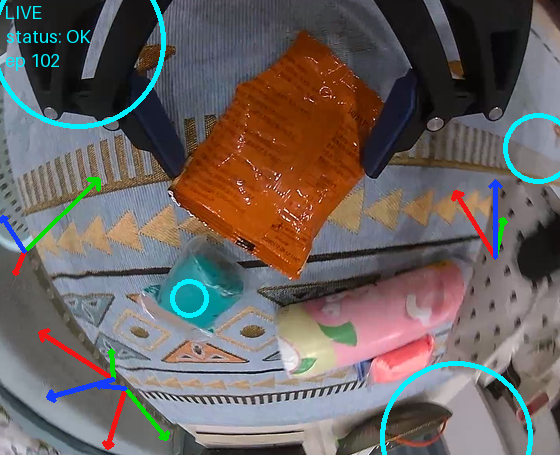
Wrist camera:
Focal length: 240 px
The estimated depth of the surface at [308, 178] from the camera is 0.115 metres.
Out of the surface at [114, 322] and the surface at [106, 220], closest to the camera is the surface at [106, 220].
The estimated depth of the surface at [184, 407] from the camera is 0.247 metres.
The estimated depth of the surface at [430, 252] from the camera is 0.159 metres.
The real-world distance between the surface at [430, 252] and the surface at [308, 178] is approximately 0.117 metres.
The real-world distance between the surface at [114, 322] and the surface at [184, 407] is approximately 0.187 metres.
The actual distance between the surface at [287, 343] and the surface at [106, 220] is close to 0.132 metres.
